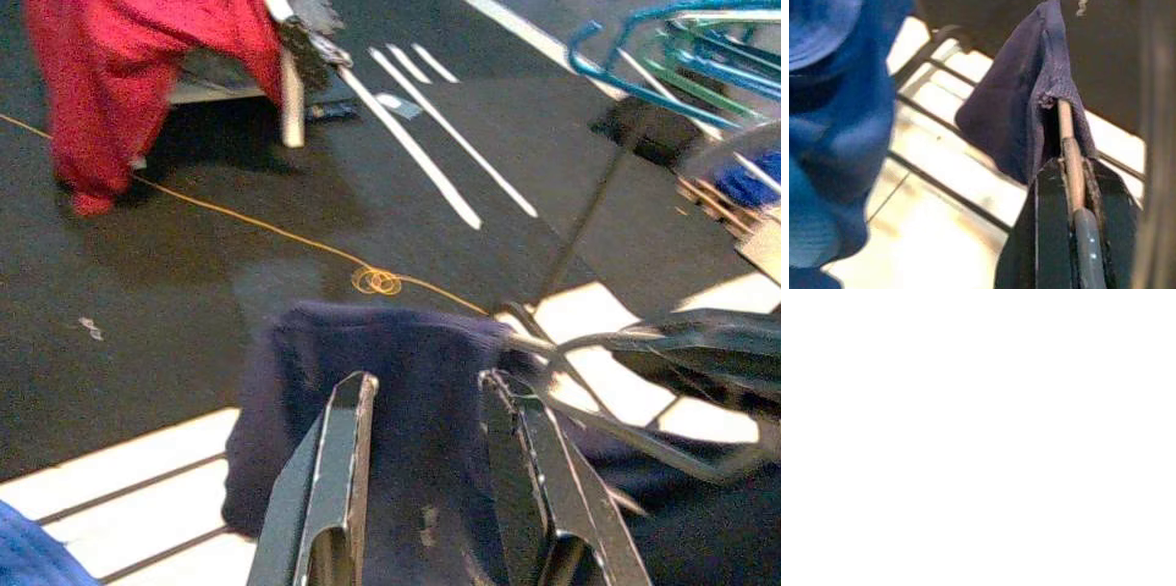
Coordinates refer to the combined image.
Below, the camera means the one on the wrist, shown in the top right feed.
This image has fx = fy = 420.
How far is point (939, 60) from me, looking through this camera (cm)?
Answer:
about 97.2 centimeters
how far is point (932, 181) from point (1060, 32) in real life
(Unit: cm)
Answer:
about 64.1 centimeters
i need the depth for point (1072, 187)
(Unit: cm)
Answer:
about 8.4 centimeters
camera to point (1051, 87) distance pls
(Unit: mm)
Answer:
about 121 millimeters
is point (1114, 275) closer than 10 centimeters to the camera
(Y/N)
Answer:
Y
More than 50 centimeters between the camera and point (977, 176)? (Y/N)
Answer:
Y
